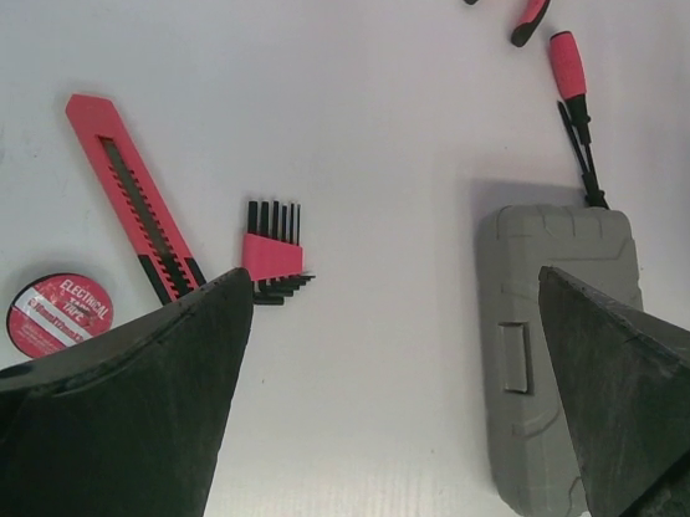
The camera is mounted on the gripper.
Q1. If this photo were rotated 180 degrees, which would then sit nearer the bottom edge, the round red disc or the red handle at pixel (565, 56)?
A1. the red handle

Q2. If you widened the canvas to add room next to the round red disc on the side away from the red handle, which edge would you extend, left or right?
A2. left

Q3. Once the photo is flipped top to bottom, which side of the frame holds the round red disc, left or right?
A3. left

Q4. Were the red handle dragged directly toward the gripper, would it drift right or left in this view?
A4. left

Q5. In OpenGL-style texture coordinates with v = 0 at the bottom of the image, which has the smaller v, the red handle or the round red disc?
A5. the round red disc

